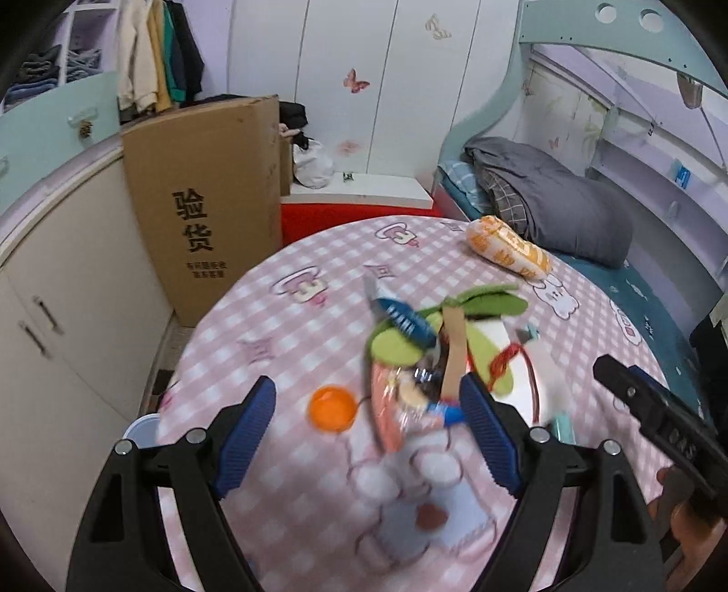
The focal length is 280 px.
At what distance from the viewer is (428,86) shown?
104.2cm

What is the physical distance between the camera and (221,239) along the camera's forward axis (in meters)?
0.769

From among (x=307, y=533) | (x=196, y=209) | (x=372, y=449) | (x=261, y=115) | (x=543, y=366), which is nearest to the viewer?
(x=307, y=533)

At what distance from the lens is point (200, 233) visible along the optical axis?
736 millimetres

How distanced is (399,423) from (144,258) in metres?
1.006

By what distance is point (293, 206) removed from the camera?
1.101 metres

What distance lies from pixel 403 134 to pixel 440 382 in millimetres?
1409

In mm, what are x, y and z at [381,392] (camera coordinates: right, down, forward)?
(10, 54, 165)

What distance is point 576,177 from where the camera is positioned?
1001mm

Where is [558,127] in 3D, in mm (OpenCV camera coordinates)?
(1174, -1084, 1149)

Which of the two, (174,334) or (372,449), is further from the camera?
(174,334)

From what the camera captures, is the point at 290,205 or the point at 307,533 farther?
the point at 290,205

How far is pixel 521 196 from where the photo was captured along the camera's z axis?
0.881m

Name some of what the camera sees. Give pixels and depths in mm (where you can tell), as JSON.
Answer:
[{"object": "clear snack wrapper", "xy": [400, 400]}, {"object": "orange cap", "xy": [331, 407], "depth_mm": 164}, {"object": "tall cardboard box", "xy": [204, 205], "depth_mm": 675}, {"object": "blue wrapper", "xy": [405, 319], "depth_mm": 198}, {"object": "pink checked cloth", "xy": [296, 346], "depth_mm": 205}, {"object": "white cup", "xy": [143, 430], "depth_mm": 499}]

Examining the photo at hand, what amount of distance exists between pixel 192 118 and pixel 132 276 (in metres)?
0.533

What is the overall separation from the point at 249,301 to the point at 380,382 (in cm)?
13.7

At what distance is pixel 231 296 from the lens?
0.232 meters

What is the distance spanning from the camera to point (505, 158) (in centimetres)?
104.6
